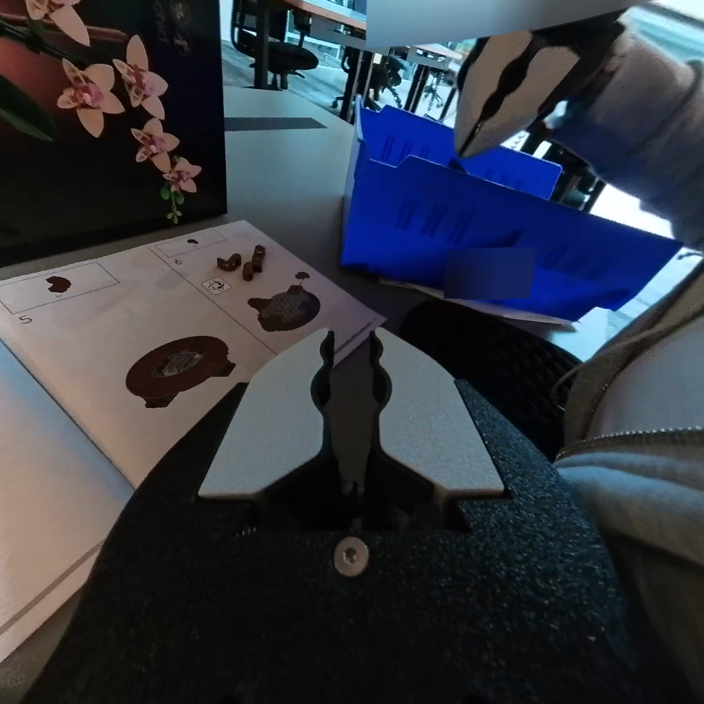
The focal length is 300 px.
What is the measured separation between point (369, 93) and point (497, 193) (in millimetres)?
4008

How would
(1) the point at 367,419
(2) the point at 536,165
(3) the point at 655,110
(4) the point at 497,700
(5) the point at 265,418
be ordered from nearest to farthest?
(4) the point at 497,700, (5) the point at 265,418, (1) the point at 367,419, (3) the point at 655,110, (2) the point at 536,165

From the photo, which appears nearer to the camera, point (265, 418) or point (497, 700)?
point (497, 700)

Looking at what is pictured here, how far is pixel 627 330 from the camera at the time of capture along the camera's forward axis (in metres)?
0.198

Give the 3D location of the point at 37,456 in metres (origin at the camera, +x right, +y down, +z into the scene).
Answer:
(-0.137, 0.045, 0.128)

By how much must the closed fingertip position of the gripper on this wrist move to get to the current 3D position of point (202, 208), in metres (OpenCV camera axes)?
(-0.134, -0.119, 0.119)

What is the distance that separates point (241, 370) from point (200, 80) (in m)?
0.201

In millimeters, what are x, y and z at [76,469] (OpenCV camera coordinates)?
(-121, 52, 130)

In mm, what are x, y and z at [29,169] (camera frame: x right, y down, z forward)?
(-181, -103, 166)

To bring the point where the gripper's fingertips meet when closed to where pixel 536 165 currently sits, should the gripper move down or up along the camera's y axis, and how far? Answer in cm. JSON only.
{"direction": "up", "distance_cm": 22.6}

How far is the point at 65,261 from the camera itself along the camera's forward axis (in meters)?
0.200

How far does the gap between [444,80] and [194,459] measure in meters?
4.683

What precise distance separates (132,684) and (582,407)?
231 millimetres

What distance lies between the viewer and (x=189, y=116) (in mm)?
210

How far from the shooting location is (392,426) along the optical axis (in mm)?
79

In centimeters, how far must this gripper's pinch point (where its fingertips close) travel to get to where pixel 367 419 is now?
6.8

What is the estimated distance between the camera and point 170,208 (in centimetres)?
24.1

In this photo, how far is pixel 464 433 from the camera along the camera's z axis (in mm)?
77

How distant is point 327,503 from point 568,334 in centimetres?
31.8

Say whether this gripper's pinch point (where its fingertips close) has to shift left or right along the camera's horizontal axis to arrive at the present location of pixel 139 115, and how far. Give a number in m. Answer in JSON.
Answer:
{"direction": "left", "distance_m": 0.136}

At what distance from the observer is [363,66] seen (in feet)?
8.519

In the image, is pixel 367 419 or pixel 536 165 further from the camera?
pixel 536 165

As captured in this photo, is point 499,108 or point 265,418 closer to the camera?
point 265,418

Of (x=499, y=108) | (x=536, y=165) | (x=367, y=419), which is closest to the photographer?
(x=367, y=419)

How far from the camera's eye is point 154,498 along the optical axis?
0.063 meters

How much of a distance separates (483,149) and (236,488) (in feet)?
0.900

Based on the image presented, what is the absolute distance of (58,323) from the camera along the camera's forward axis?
0.558ft
